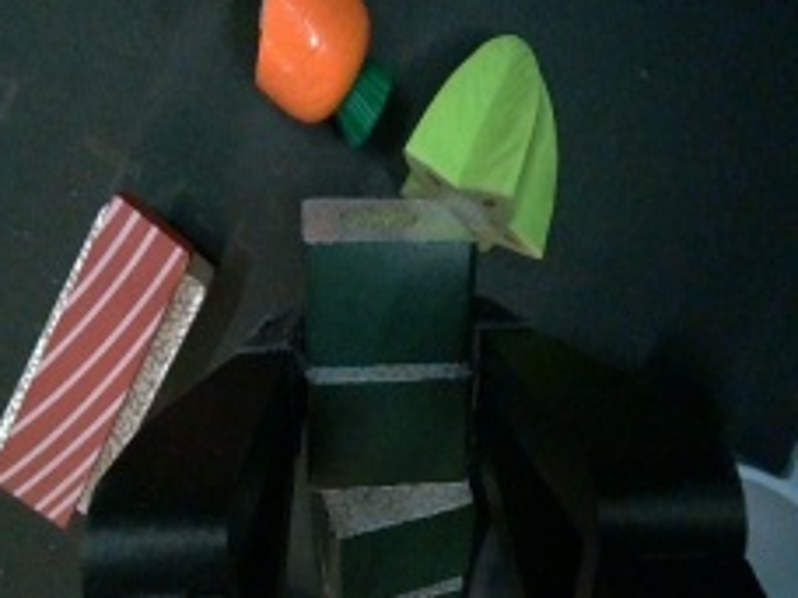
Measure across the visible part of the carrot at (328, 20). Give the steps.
True size: about 3.4 cm
Edge pixels: (260, 15), (368, 24)
Apparent size = sqrt((368 - 260)^2 + (24 - 15)^2) = 108 px
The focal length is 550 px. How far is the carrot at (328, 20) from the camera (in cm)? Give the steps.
Distance = focal length * true size / apparent size = 550 * 3.4 / 108 = 17.3 cm
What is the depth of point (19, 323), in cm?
19.2
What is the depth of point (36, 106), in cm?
18.7
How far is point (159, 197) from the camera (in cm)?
19.2
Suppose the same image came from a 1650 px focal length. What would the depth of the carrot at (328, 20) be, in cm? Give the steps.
Distance = focal length * true size / apparent size = 1650 * 3.4 / 108 = 51.9 cm
